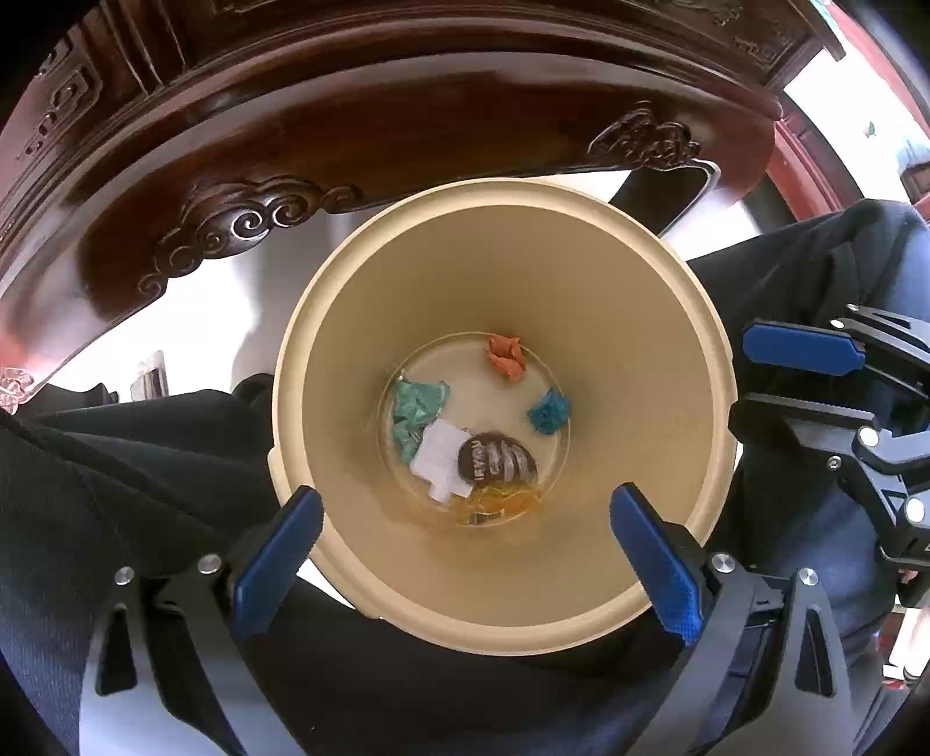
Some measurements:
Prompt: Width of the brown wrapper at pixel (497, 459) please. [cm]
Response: approx. 6.0 cm

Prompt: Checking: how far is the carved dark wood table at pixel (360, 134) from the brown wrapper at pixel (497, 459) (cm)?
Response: approx. 32.7 cm

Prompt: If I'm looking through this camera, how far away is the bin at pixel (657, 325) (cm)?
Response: approx. 24.5 cm

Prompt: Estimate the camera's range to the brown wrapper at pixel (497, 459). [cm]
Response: approx. 38.1 cm

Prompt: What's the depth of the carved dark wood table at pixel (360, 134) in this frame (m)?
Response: approx. 0.138 m

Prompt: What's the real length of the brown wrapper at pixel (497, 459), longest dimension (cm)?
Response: approx. 8.4 cm

